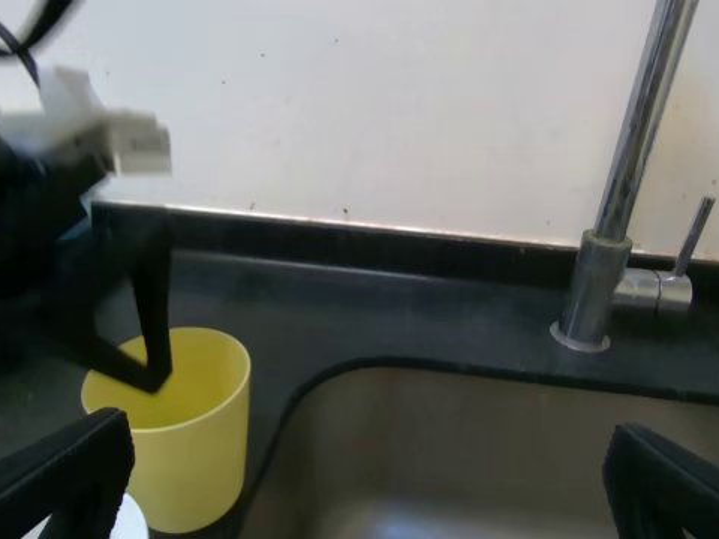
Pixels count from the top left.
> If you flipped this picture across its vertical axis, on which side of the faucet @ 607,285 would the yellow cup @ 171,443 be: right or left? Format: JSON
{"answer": "right"}
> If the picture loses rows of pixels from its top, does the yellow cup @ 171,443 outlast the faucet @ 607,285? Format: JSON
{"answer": "yes"}
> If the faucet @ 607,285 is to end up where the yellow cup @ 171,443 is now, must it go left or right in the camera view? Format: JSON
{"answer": "left"}
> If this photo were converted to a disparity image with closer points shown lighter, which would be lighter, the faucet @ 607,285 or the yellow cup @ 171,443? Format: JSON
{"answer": "the yellow cup"}
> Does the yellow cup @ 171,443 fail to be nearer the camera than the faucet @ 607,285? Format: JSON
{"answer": "no"}
